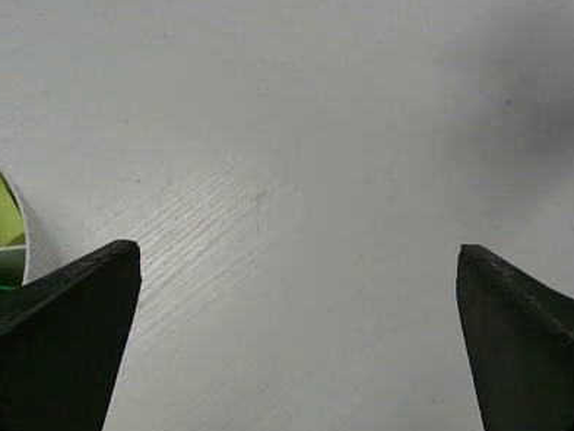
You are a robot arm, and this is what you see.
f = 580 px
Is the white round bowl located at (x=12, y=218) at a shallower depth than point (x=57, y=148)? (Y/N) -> Y
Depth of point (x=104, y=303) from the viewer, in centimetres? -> Looking through the camera, point (x=104, y=303) is about 13.0 centimetres away.
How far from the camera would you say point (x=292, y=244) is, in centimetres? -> Looking through the camera, point (x=292, y=244) is about 37.2 centimetres away.
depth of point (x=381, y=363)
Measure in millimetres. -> From where the picture was taken, point (x=381, y=363) is about 358 millimetres away.
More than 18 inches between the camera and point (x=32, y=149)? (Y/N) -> N
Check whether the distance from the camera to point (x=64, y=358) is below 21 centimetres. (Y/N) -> Y
